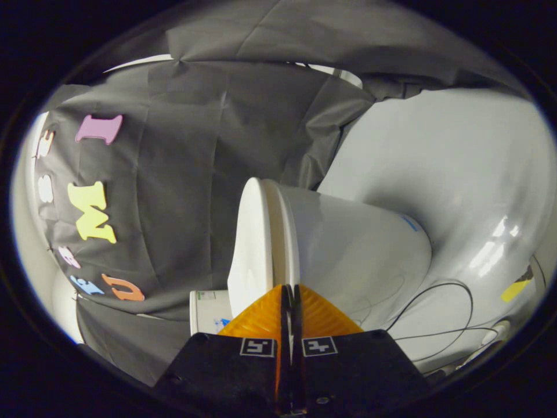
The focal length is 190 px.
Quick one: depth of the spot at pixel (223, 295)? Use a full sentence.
Along the camera's viewing axis, the spot at pixel (223, 295) is 570 mm out.

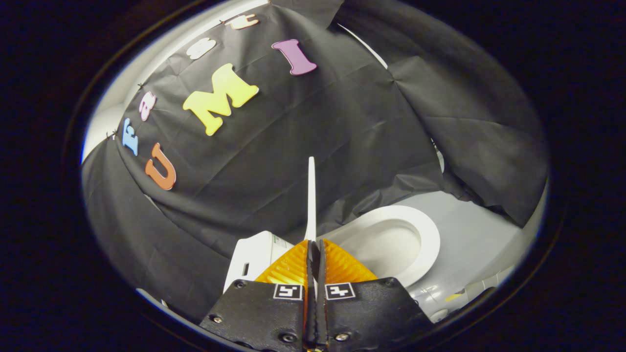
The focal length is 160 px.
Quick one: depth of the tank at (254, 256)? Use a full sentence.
Along the camera's viewing axis, the tank at (254, 256) is 431 mm out.

